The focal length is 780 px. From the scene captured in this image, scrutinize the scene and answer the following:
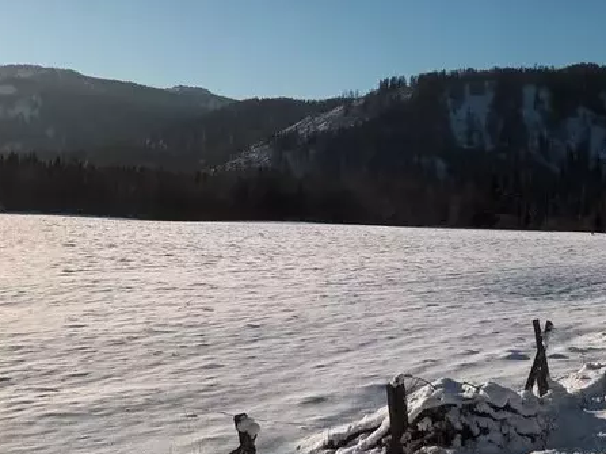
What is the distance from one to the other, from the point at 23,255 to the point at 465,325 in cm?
2622

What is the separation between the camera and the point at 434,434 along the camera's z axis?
917 cm

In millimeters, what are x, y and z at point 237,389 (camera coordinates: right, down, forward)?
(-1179, 3051, 14418)

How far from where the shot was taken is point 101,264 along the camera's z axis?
37600 millimetres

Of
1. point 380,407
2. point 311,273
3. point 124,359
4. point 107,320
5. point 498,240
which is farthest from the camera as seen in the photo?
point 498,240

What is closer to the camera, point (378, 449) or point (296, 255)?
point (378, 449)

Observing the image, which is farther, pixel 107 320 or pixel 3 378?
pixel 107 320

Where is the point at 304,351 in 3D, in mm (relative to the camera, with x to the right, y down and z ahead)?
(66, 2967, 18177)

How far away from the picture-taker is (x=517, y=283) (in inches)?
1284

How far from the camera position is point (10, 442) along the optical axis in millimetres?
11207

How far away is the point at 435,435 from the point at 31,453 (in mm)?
5531

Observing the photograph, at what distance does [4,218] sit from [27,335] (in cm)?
5803

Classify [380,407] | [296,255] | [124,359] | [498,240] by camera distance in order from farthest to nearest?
[498,240], [296,255], [124,359], [380,407]

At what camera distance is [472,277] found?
1385 inches

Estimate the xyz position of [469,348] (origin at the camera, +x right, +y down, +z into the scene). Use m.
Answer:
(3.99, 2.92, 18.01)

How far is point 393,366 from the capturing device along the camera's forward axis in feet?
53.0

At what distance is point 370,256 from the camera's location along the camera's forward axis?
45.2 metres

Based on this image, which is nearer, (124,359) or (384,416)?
(384,416)

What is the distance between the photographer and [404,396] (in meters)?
9.04

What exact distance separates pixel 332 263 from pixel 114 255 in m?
11.6

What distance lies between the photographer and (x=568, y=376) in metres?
14.1

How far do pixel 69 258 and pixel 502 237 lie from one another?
39165 mm

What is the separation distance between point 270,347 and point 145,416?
6.29m
